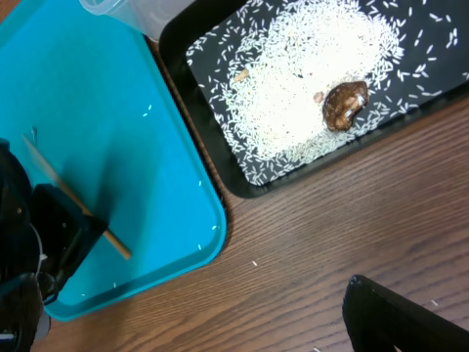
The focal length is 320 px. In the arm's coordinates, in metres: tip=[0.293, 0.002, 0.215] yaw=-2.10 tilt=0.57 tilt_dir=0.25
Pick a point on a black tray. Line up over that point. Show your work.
Black tray: at (191, 22)
Where the gripper would land: (289, 205)
Error right in the picture ≈ -0.093 m
Error up in the picture ≈ 0.177 m
Picture right, in the arm's axes = (cos(yaw), sin(yaw)) = (cos(-2.10), sin(-2.10)) = (-0.505, -0.863)
Picture up, in the arm's axes = (-sin(yaw), cos(yaw)) = (0.863, -0.505)
Move = error right × picture right + error up × picture up = -0.093 × (-0.505, -0.863) + 0.177 × (0.863, -0.505) = (0.200, -0.009) m
Goal = tip + move = (0.293, 0.002) + (0.200, -0.009) = (0.493, -0.007) m
Length of the move = √(0.200² + (-0.009)²) = 0.200 m
Lined up to begin with (within 0.02 m)? 0.200 ≥ 0.02, so no
